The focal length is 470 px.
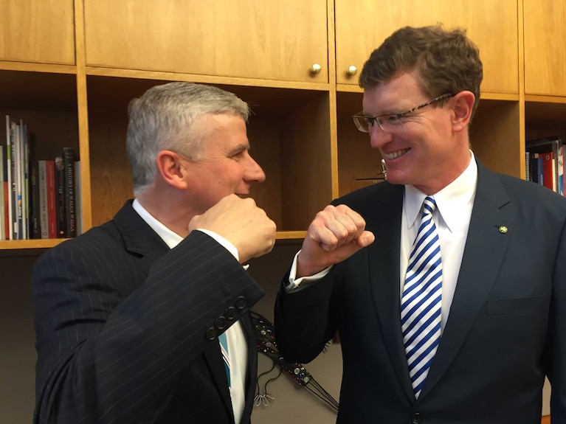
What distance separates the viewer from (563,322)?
40.4 inches

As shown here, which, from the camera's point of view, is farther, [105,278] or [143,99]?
[143,99]

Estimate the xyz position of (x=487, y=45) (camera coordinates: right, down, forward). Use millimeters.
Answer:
(746, -608, 1698)

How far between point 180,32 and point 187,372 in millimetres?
998

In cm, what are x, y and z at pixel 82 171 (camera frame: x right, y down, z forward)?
(-57, -12, 135)

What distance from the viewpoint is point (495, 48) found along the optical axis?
1708mm

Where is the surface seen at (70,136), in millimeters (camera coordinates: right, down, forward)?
(-777, -278, 1740)

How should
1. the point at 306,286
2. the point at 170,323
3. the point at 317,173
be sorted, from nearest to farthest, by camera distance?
the point at 170,323
the point at 306,286
the point at 317,173

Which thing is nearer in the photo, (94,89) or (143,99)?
(143,99)

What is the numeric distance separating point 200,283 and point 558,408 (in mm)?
887

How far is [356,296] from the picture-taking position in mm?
1105

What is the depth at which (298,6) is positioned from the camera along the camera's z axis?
4.98ft

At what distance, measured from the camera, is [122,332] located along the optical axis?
688 mm

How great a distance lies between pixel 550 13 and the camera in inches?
69.9

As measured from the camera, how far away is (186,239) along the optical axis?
771 mm

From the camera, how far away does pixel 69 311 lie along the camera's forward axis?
0.78 meters

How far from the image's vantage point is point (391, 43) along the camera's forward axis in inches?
44.5

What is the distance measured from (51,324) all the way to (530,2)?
1907 mm

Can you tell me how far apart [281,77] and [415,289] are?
32.3 inches

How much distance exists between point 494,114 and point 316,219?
123 centimetres

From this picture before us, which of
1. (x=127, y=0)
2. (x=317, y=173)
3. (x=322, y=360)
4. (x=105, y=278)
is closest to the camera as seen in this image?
(x=105, y=278)

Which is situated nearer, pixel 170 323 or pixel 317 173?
pixel 170 323

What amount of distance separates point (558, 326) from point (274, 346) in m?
1.15
